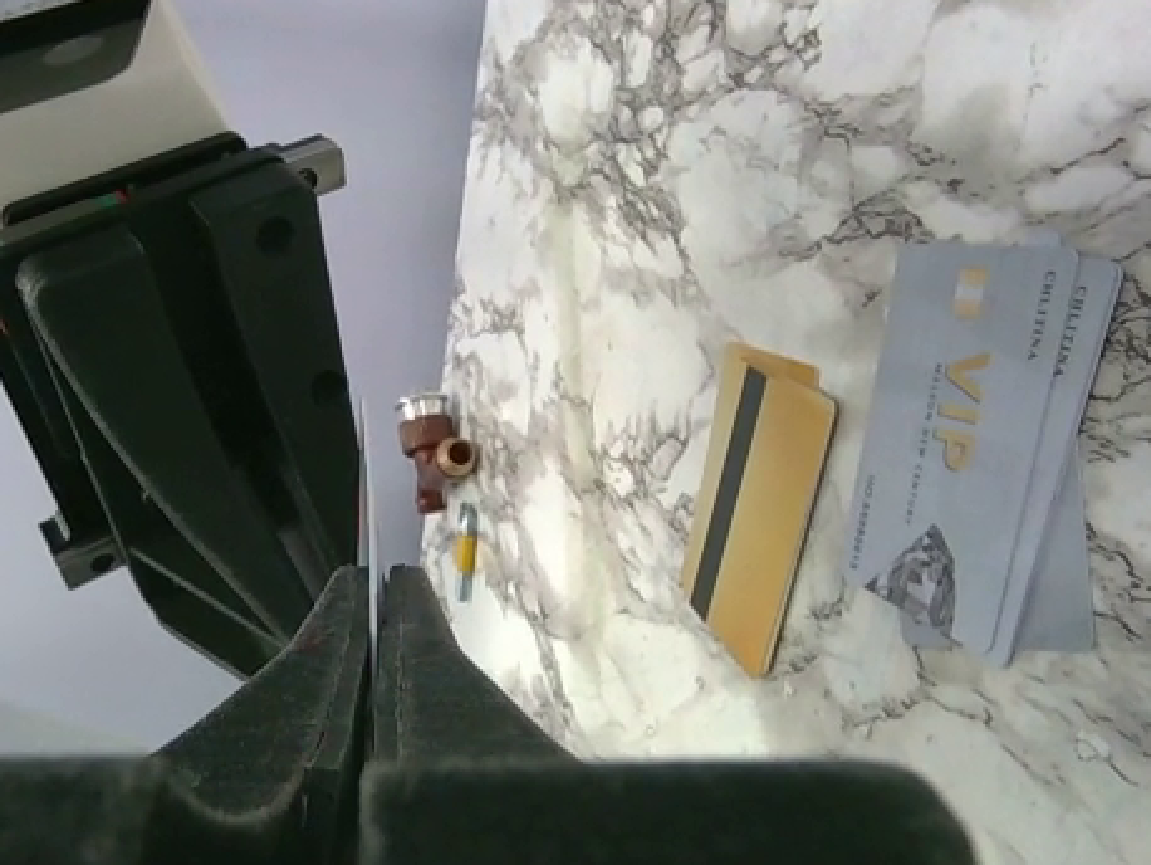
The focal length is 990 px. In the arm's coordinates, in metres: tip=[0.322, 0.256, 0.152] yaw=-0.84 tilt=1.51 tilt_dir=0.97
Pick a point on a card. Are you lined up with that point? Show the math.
Card: pixel (978, 313)
Going straight down, the gripper lands at: (1133, 634)
Gap right in the picture ~ -0.006 m
Gap up in the picture ~ 0.074 m
Picture right, in the arm's axes = (cos(yaw), sin(yaw)) = (cos(-0.84), sin(-0.84)) = (0.667, -0.745)
Picture up, in the arm's axes = (-sin(yaw), cos(yaw)) = (0.745, 0.667)
Move = gap right * picture right + gap up * picture up = -0.006 * (0.667, -0.745) + 0.074 * (0.745, 0.667) = (0.051, 0.054) m
Target = tip + move = (0.322, 0.256) + (0.051, 0.054) = (0.373, 0.310) m
Length of the move = sqrt(0.051**2 + 0.054**2) = 0.074 m
Lined up (within 0.02 m)? 0.074 >= 0.02, so no
